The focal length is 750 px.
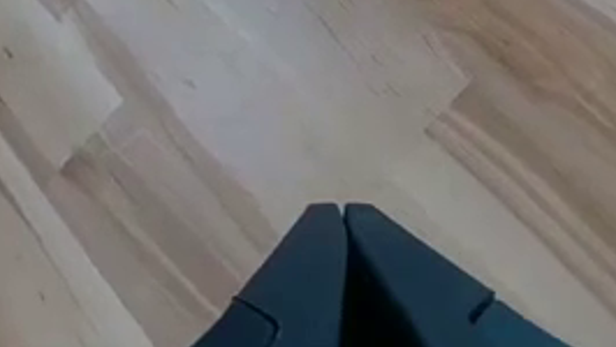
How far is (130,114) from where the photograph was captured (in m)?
0.26

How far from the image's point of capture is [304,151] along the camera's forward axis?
23.8cm

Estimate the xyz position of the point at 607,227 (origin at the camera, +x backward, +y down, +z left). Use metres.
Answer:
(-0.205, 0.014, -0.080)

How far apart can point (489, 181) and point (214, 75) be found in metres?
0.10

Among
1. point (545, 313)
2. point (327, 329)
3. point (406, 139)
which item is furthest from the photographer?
point (406, 139)

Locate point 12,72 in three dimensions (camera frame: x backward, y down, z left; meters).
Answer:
(-0.285, -0.039, 0.115)

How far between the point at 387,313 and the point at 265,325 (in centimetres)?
1.6

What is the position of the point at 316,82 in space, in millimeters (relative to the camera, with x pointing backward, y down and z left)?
(-243, -30, -2)

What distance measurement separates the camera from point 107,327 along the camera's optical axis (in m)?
0.24

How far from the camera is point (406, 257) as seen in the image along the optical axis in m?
0.09

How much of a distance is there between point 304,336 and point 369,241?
0.03 meters

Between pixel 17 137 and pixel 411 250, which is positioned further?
pixel 17 137

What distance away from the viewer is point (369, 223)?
0.328ft

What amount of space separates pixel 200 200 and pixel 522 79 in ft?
0.35

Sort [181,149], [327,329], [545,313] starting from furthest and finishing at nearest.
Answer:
[181,149], [545,313], [327,329]

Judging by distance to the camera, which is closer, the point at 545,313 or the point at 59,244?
the point at 545,313

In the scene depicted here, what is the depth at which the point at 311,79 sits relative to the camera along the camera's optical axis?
0.24 metres

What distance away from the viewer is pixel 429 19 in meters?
0.24

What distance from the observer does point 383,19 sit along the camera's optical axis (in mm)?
241

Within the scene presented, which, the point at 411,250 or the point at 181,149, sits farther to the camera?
the point at 181,149

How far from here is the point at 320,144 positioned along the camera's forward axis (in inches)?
9.32

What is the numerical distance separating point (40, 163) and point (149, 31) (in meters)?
0.06

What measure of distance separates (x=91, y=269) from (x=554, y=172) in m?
0.15
